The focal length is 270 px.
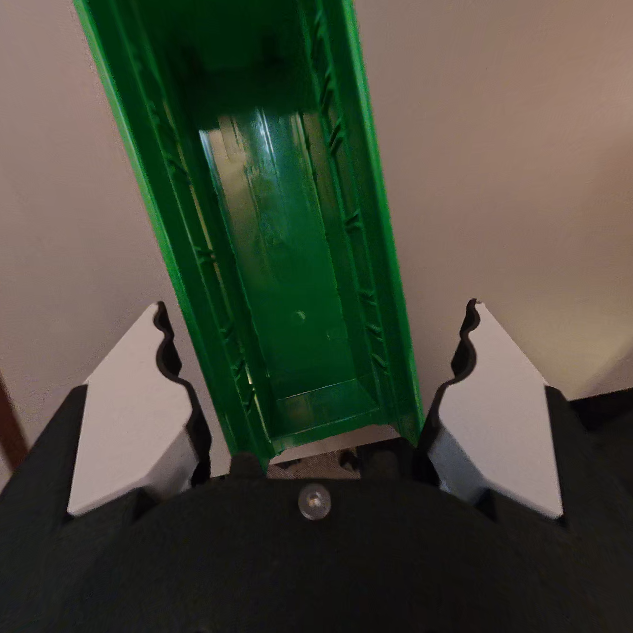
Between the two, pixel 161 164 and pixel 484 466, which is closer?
pixel 484 466

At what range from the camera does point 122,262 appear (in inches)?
8.17

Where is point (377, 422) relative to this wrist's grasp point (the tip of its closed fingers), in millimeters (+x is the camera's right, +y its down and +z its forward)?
(44, 92, 40)

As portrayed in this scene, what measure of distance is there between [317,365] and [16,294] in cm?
23.7

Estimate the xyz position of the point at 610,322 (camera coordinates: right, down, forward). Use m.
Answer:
(0.300, 0.007, 0.271)

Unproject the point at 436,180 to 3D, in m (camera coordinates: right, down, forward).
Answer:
(0.101, -0.115, 0.225)

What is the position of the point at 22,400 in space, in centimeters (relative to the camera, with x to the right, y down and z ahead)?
(-23.9, 6.9, 21.6)

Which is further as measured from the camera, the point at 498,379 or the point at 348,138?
the point at 348,138

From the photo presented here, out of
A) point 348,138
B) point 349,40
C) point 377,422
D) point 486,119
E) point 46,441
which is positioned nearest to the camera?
point 46,441

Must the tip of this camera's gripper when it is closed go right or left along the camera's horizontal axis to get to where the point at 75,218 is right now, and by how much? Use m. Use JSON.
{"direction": "left", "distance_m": 0.180}

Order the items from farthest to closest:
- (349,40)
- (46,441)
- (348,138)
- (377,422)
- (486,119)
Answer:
(486,119) → (377,422) → (348,138) → (349,40) → (46,441)

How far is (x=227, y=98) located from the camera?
175 millimetres

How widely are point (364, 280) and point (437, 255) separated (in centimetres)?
11.7

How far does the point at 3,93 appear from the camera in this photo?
18.0cm

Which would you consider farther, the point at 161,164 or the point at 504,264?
the point at 504,264

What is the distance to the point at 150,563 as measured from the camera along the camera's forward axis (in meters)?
0.042

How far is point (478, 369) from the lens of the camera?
0.083 meters

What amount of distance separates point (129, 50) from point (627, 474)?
0.588 metres

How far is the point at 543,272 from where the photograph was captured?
25.2 cm

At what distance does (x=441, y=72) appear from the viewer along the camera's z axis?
0.690 ft

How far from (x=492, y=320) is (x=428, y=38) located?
239 millimetres

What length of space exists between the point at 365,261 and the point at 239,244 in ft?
0.312

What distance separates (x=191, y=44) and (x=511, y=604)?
0.247 m

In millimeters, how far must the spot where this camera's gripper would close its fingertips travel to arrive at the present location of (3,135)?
246

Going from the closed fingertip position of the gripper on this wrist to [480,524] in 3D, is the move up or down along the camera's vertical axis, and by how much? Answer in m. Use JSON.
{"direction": "down", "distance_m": 0.051}

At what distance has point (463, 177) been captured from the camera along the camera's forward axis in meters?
0.227

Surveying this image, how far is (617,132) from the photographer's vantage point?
0.235 meters
